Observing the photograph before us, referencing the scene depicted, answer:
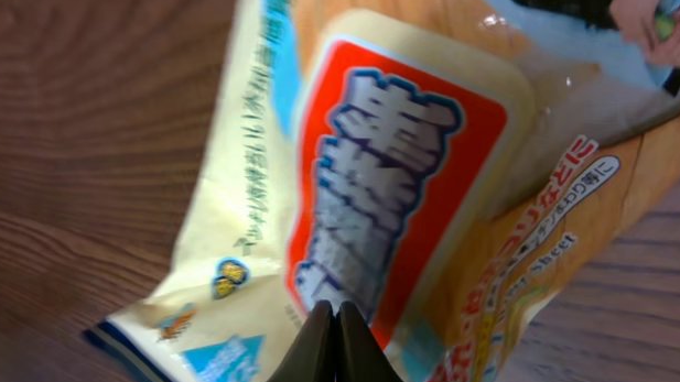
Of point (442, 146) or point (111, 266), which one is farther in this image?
point (111, 266)

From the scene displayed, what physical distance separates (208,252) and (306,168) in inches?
2.48

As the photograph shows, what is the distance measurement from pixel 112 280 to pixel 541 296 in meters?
0.204

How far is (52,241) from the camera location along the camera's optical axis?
21.1 centimetres

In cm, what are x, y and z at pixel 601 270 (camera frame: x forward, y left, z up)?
(10.1, -7.3, -2.2)

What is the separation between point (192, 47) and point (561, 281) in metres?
0.158

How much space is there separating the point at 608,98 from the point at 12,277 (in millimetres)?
333

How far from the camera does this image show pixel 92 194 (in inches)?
7.45

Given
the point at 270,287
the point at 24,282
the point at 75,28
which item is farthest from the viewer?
the point at 24,282

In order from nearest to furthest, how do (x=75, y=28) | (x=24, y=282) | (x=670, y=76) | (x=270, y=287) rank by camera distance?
(x=670, y=76)
(x=270, y=287)
(x=75, y=28)
(x=24, y=282)

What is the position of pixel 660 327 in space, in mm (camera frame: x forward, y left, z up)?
(97, -87, -37)

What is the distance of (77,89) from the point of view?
7.18 inches

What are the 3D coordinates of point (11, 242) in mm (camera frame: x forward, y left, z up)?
(231, 217, -34)

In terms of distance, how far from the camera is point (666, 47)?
0.257 feet

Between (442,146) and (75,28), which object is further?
(75,28)

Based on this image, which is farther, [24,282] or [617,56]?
[24,282]

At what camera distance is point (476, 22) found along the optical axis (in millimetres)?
90

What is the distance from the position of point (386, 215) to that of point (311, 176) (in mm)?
27

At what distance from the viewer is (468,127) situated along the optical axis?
3.65 inches

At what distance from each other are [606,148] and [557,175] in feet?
0.039

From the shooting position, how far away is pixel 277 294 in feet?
0.423

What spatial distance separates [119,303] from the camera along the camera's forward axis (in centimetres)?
19.3

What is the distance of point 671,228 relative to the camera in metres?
0.093
